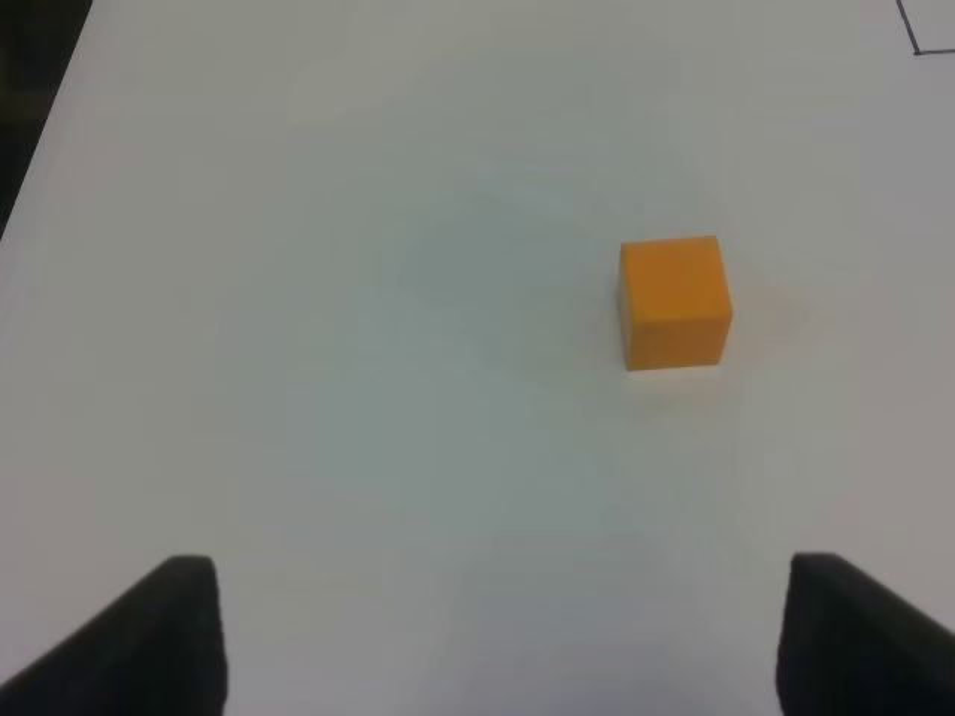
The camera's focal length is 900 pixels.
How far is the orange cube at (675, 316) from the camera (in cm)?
38.1
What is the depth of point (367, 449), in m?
0.387
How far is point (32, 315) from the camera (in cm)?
43.9
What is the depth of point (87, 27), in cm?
54.5
